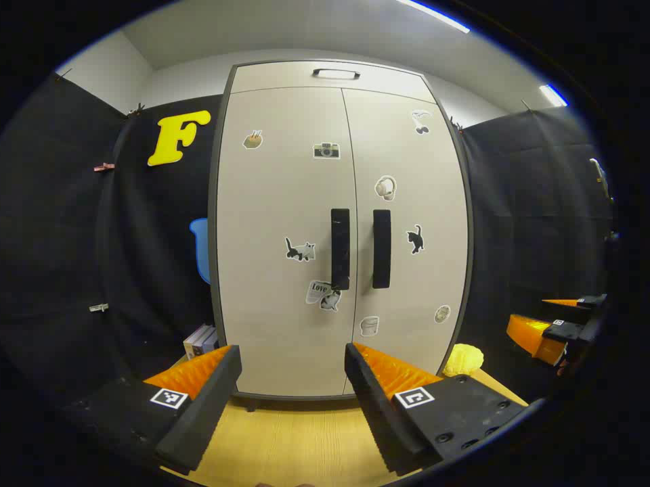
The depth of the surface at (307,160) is 14.5 inches.
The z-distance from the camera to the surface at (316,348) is 15.0 inches.
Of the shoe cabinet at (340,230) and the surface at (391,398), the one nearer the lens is the surface at (391,398).
